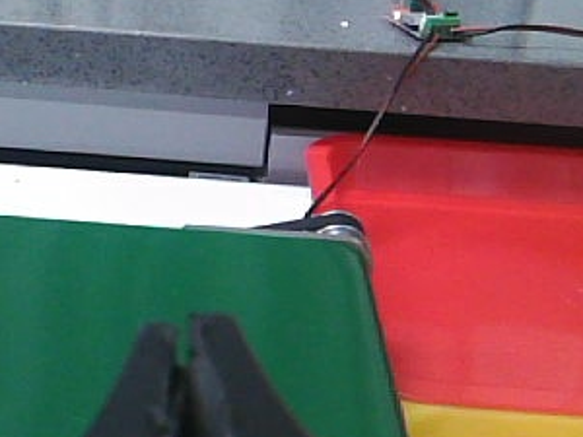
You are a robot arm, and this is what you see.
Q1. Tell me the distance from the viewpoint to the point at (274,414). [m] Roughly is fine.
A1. 0.09 m

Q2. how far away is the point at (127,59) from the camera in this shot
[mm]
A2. 553 mm

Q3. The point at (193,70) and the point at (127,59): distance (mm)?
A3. 40 mm

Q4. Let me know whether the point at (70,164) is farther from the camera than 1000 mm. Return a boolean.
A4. False

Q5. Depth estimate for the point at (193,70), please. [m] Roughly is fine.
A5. 0.56 m

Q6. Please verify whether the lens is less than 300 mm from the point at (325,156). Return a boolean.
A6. False

